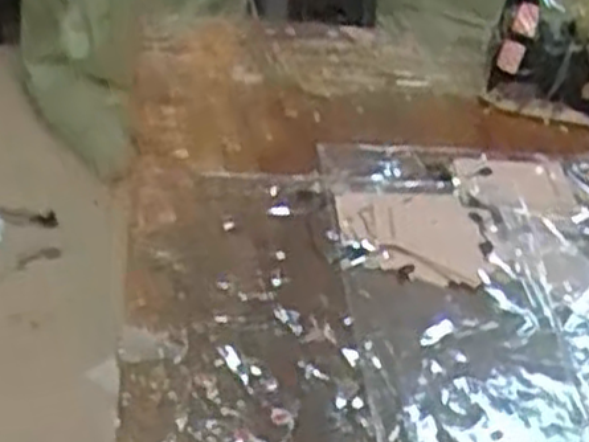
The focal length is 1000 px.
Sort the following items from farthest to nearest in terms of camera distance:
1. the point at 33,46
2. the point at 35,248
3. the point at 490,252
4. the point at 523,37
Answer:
the point at 33,46
the point at 35,248
the point at 523,37
the point at 490,252

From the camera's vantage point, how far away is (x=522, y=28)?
78.7 cm

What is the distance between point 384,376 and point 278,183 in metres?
0.189

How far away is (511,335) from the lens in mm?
558

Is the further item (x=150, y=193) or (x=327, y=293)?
(x=150, y=193)

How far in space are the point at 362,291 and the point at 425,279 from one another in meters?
0.042

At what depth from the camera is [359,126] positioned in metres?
0.809

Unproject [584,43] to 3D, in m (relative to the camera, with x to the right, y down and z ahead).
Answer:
(0.230, -0.141, 0.795)

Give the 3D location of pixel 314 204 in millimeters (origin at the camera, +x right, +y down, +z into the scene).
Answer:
(13, -11, 661)

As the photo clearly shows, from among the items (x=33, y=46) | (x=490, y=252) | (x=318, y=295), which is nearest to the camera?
(x=318, y=295)

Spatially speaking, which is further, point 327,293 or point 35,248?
point 35,248

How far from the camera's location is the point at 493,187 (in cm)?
68.4

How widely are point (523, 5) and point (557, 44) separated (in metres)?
0.054

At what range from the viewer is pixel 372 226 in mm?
643

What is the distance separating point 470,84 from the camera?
0.876 metres

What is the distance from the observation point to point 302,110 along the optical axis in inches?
30.52

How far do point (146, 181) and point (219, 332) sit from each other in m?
0.161

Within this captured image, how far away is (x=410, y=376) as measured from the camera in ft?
1.723

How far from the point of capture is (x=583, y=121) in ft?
2.636

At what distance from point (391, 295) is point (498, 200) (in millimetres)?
129

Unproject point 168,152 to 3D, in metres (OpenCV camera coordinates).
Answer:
(-0.084, -0.046, 0.685)

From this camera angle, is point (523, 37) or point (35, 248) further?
point (35, 248)

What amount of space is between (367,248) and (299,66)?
0.876 feet
